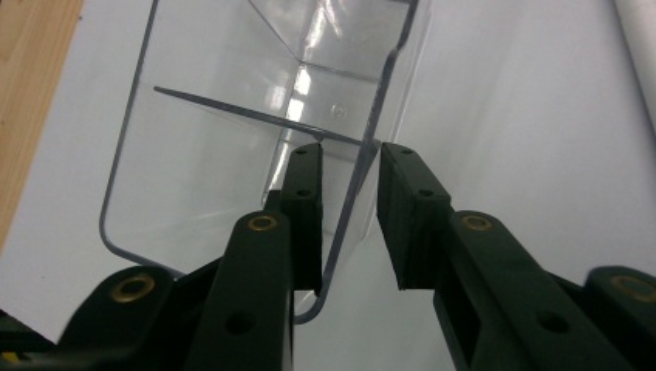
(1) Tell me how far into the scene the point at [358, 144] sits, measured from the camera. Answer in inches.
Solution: It's 6.9 inches away.
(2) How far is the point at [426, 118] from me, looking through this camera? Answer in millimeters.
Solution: 175 millimeters, roughly.
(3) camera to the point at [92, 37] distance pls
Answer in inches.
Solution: Close to 8.9 inches.
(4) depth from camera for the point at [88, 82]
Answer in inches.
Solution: The depth is 8.9 inches.
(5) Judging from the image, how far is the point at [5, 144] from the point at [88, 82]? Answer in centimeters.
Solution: The distance is about 10.8 centimeters.
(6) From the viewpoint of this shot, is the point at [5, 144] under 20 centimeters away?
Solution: No
